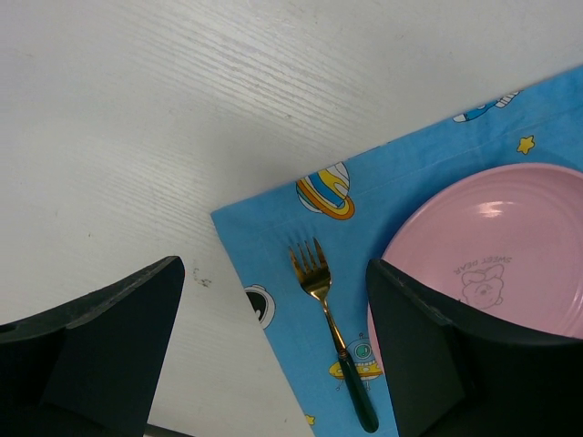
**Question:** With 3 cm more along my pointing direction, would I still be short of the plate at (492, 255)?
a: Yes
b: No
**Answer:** a

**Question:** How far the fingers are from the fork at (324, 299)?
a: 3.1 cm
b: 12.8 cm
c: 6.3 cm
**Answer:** b

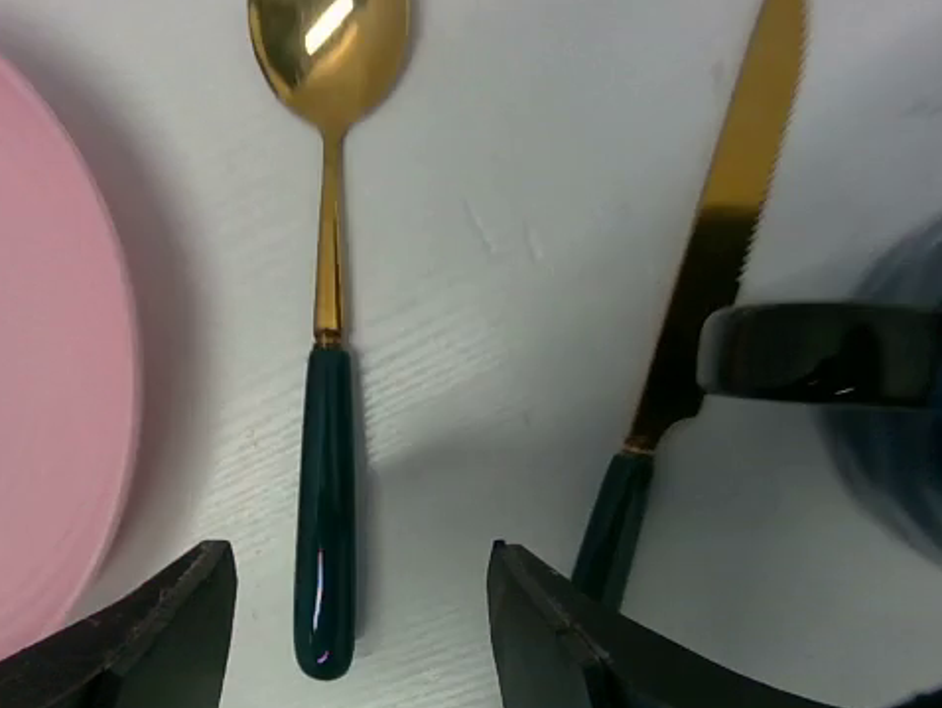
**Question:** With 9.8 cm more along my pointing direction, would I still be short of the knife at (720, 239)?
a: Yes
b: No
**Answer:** b

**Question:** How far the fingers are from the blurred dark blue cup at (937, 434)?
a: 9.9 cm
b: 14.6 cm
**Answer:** a

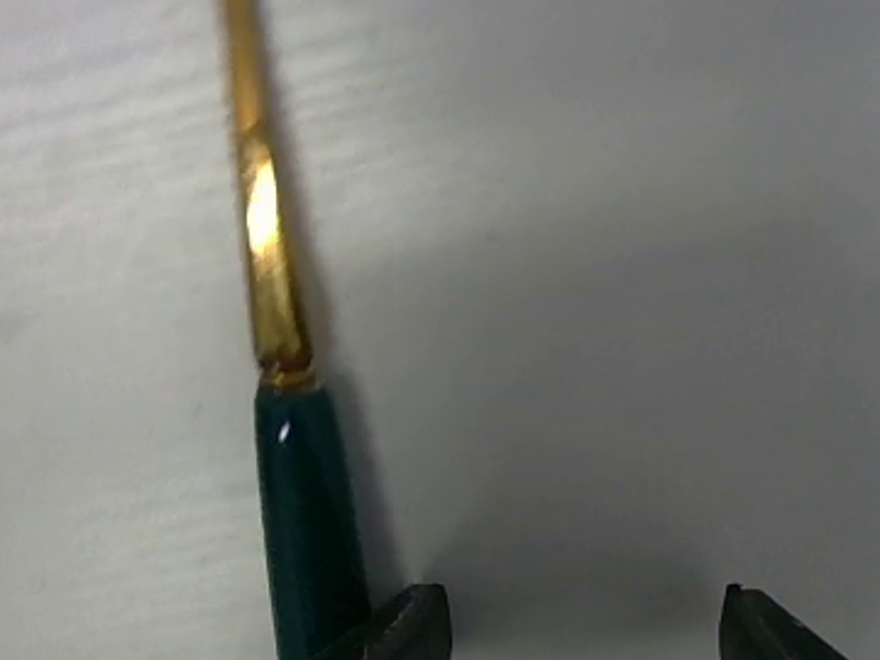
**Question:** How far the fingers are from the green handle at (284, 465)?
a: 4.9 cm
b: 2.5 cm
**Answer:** a

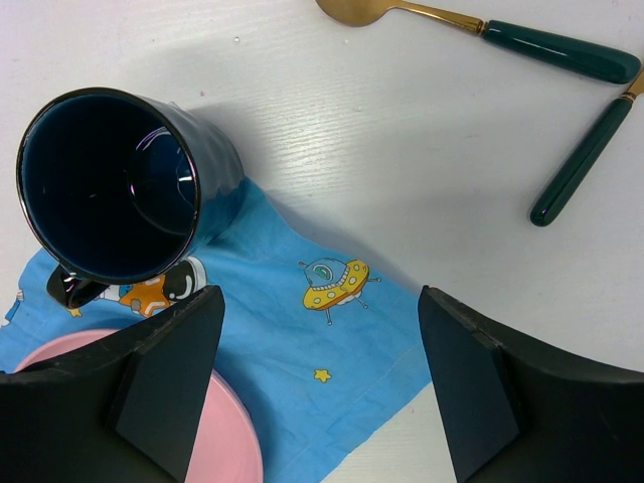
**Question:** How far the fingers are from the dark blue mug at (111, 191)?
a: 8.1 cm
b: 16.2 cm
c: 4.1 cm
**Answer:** b

